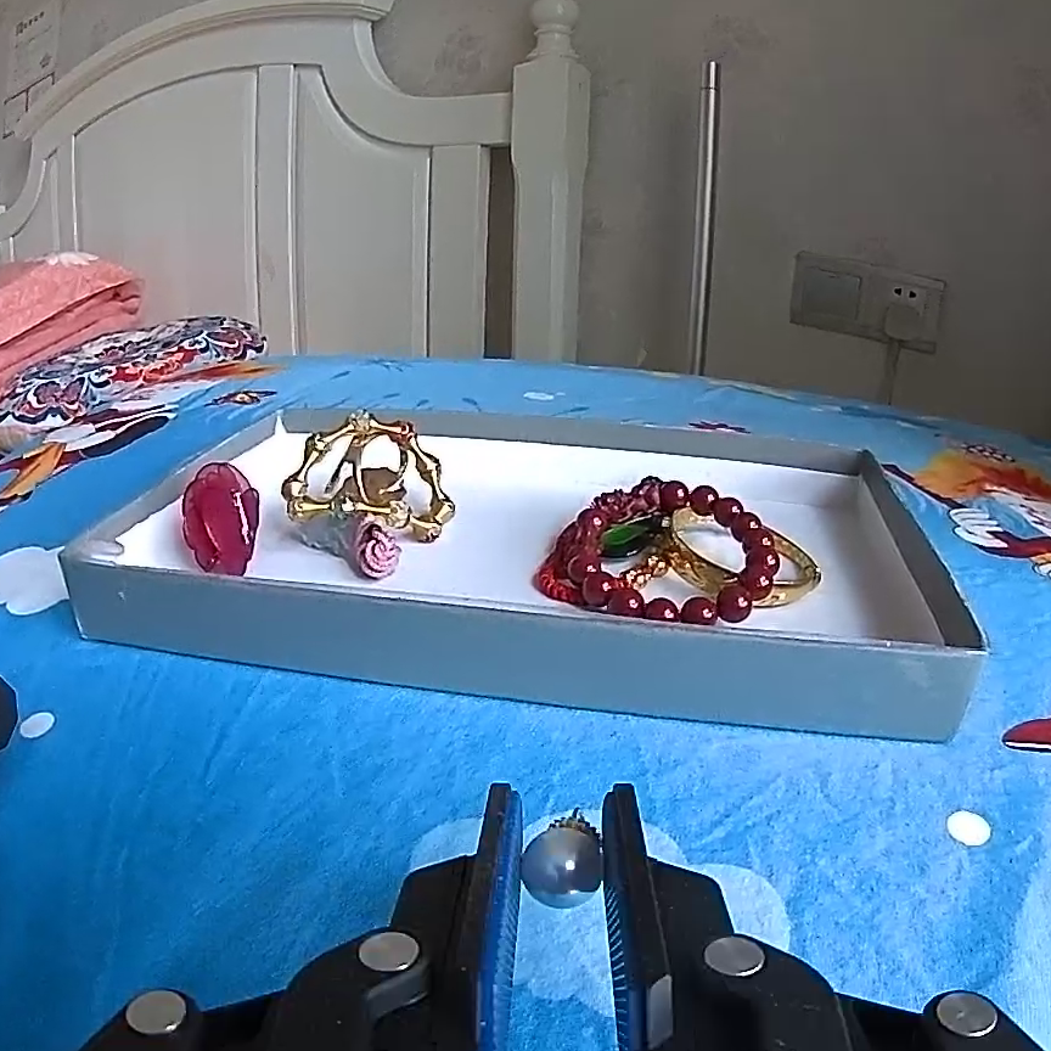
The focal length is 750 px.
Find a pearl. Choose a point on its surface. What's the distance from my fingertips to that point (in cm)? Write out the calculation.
Where the fingertips would meet: at (568, 835), depth ≈ 12.9 cm
Pearl: at (566, 858), depth ≈ 11.8 cm
Forward = object depth − fingertip depth = 11.8 − 12.9 = -1.1 cm
Right of the fingertips ≈ 0.0 cm
Down from the fingertips ≈ 0.1 cm
Total distance = √(forward² + right² + down²) = √((-1.1)² + 0.0² + 0.1²) = 1.1 cm
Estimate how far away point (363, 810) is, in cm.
17.6
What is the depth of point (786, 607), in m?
0.259
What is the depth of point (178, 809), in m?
0.171
